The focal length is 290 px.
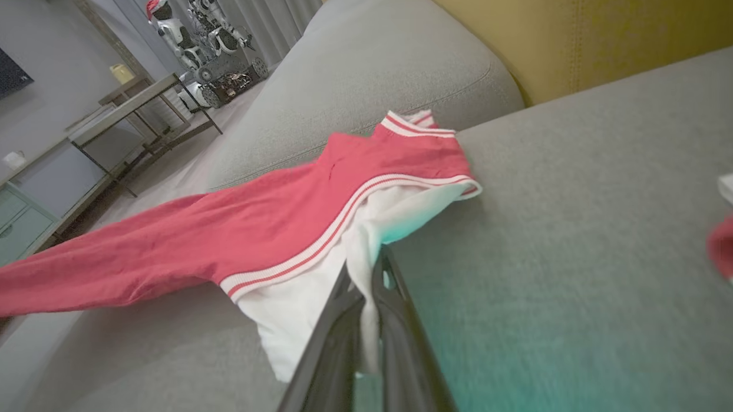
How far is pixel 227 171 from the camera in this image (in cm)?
51.4

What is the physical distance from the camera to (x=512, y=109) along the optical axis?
0.426 meters

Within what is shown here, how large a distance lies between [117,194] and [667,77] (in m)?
2.926

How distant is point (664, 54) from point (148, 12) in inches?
157.77

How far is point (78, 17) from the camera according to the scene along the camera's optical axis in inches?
103.48

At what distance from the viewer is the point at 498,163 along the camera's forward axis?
0.632 feet

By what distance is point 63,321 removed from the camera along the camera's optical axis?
0.291 m

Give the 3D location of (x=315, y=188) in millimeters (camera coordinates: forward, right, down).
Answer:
(206, -36, -12)

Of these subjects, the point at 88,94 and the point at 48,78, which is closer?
the point at 48,78

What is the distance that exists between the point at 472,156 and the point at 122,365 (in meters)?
0.290

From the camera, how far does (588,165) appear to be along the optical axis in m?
0.161

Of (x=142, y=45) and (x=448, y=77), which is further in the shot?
(x=142, y=45)

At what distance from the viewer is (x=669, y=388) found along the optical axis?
0.080 meters

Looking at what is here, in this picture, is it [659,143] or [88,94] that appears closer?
[659,143]

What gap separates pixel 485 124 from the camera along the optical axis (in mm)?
241

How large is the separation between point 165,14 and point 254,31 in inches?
33.57

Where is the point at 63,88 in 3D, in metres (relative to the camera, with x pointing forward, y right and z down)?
(2.319, -2.479, -0.969)

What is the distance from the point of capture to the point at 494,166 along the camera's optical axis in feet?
0.627

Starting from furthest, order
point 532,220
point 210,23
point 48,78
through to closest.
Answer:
point 210,23 → point 48,78 → point 532,220

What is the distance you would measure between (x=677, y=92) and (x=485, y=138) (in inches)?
4.77

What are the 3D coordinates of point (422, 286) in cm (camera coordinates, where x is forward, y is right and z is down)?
(14.1, 2.8, 4.0)

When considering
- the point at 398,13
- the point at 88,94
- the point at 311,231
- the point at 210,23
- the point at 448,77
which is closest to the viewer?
the point at 311,231

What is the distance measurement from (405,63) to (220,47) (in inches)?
126.30
